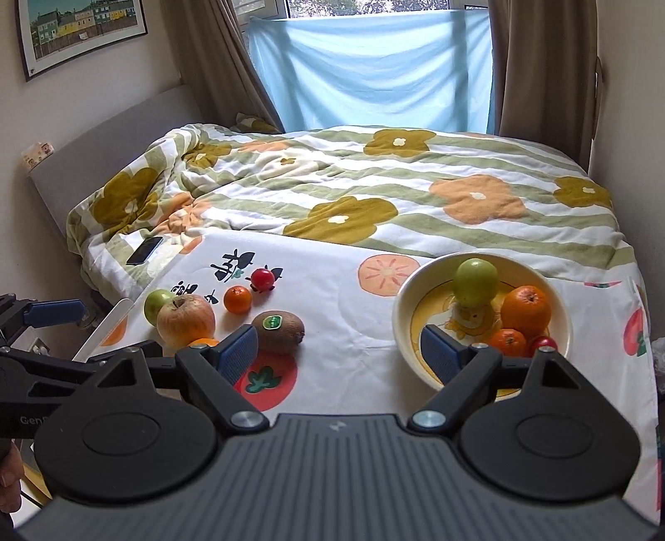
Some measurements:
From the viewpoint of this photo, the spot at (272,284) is 40 cm away.
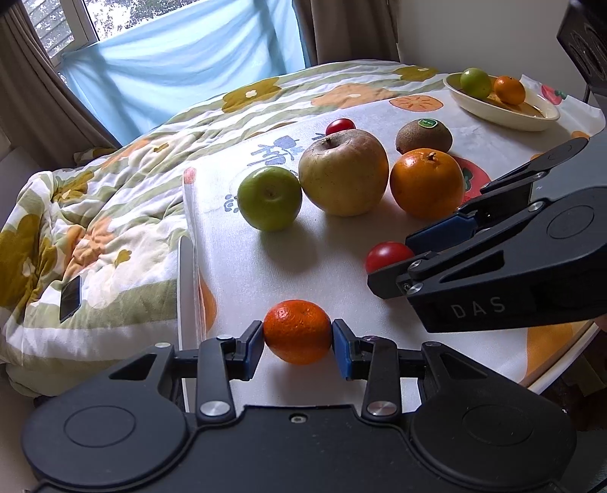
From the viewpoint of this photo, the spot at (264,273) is 21 cm away.
